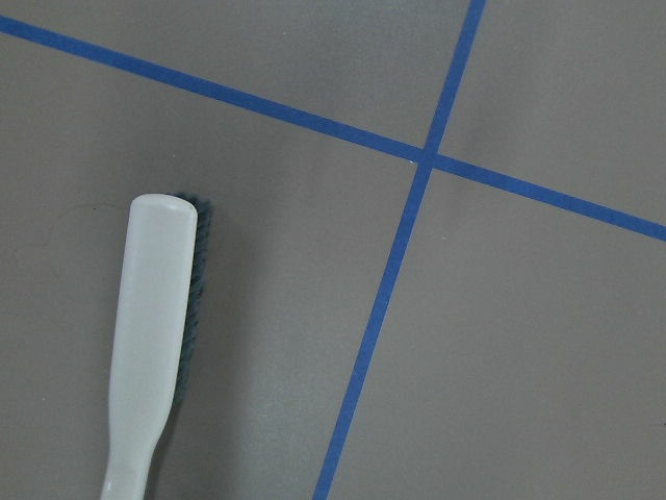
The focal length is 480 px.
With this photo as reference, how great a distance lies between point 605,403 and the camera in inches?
13.74

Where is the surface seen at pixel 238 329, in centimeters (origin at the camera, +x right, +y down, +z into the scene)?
(-6.6, 5.7, 33.5)

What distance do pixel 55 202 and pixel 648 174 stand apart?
1.338ft

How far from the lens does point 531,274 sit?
339 millimetres

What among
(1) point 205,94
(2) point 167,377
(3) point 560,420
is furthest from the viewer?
(3) point 560,420

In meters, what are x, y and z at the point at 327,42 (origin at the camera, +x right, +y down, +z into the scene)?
(-0.005, -0.137, 0.320)

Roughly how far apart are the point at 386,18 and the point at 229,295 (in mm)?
215

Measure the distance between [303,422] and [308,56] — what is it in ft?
0.827

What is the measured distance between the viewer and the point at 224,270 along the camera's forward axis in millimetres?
331

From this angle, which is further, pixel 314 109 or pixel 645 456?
pixel 645 456

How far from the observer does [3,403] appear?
333mm

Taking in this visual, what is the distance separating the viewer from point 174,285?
28.3 centimetres

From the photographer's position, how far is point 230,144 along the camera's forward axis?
0.324 m

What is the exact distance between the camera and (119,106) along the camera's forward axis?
0.319 metres

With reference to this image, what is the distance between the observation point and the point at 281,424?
0.342 meters

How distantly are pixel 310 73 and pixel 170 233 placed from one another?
0.141 metres

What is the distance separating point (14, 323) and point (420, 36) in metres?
0.338

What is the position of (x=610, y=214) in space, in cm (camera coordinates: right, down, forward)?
(19.3, -2.4, 33.7)

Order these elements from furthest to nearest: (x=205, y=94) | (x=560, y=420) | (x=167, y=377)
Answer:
(x=560, y=420), (x=205, y=94), (x=167, y=377)

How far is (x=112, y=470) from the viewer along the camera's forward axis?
29.0 cm

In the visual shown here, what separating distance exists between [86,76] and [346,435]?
0.992ft

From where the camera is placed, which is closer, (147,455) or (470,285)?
(147,455)

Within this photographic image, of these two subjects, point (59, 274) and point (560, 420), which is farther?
point (560, 420)
